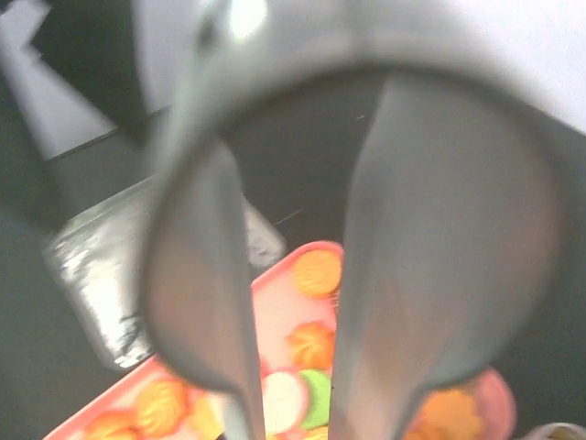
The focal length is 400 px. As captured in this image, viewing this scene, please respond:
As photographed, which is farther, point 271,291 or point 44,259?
point 44,259

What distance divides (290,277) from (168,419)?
0.153 m

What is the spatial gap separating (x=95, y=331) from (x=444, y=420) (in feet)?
0.953

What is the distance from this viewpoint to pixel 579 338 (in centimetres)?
33.2

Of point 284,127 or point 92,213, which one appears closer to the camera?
point 92,213

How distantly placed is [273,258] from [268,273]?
22mm

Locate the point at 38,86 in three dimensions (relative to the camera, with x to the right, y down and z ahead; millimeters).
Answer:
(-317, -166, 492)

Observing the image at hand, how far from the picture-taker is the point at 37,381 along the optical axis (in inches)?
12.50

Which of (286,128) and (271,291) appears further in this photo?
(286,128)

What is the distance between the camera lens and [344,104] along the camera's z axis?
551mm

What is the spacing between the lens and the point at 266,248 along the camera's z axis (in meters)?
0.392

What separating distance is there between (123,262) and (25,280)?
0.306 ft

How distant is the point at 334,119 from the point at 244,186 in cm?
16.5

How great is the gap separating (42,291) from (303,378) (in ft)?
0.849

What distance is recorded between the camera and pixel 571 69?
19.93 inches

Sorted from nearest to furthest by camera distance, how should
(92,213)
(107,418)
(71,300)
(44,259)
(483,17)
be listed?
(107,418)
(71,300)
(44,259)
(92,213)
(483,17)

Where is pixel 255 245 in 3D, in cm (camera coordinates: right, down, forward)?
(-3.8, 2.5, 39.6)

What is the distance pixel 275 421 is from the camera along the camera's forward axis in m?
0.273

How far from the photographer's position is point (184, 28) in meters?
0.575

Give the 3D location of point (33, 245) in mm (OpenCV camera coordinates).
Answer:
(-267, 26, 405)

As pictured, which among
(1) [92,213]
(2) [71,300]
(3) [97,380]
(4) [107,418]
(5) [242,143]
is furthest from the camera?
(5) [242,143]

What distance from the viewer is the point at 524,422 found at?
0.292 m

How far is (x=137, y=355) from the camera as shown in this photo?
0.329 metres
